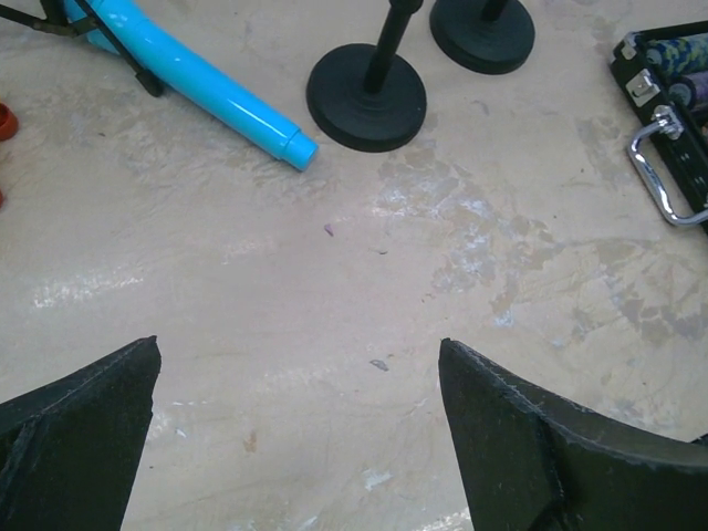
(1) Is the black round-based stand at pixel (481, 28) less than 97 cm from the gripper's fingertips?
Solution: yes
